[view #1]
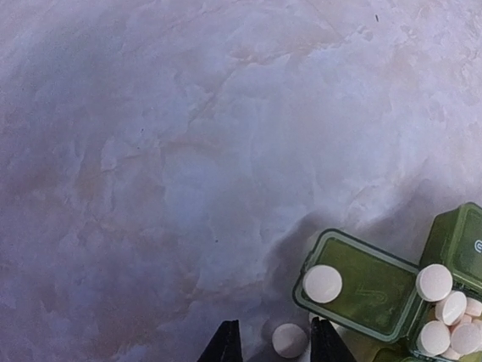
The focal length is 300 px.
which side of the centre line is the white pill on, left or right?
right
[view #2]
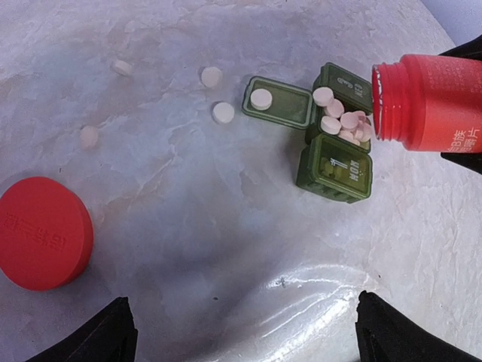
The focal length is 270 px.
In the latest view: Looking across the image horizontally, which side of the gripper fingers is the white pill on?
right
